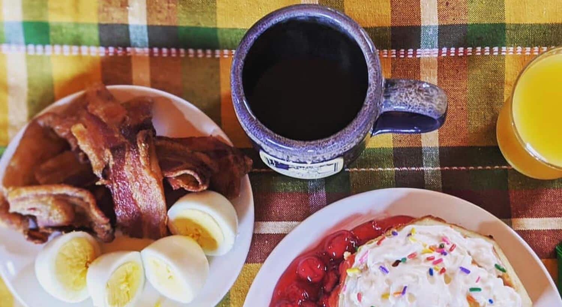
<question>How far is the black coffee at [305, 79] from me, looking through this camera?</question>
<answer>25.1 inches</answer>
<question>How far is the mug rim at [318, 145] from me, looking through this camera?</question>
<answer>23.6 inches</answer>
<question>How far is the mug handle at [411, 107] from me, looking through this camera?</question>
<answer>24.1 inches</answer>
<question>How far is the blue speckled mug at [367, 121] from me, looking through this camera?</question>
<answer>23.8 inches</answer>
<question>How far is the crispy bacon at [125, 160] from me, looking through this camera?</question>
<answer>26.7 inches</answer>
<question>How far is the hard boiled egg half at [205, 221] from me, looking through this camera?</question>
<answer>26.3 inches</answer>
